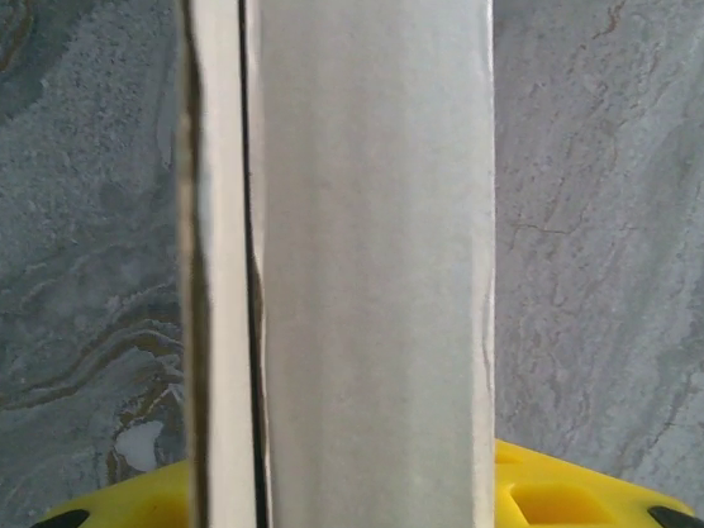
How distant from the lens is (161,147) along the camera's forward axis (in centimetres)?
18.9

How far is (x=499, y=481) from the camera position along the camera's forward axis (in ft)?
0.226

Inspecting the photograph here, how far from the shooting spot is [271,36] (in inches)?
2.31

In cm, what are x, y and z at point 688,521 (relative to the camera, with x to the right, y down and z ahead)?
(4.1, 3.1, 5.9)

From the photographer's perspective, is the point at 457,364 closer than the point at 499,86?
Yes

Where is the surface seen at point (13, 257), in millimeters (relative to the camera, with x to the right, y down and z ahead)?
(-133, -2, 194)

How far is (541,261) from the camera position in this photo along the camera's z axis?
183 millimetres

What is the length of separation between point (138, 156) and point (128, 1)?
0.058m

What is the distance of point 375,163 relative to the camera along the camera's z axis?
0.059 meters

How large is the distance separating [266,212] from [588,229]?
0.157 m

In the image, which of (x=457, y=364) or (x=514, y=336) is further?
(x=514, y=336)

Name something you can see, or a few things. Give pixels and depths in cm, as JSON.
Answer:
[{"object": "paper box", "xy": [370, 261], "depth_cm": 5.8}]

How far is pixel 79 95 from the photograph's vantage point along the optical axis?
0.190 m

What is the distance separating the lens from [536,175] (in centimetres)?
18.2

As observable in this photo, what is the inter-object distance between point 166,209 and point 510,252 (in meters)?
0.131

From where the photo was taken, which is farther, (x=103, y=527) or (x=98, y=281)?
(x=98, y=281)

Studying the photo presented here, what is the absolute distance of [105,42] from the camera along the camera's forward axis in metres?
0.188
